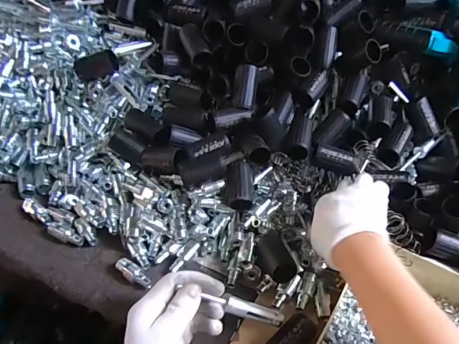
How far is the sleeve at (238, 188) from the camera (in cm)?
49.7
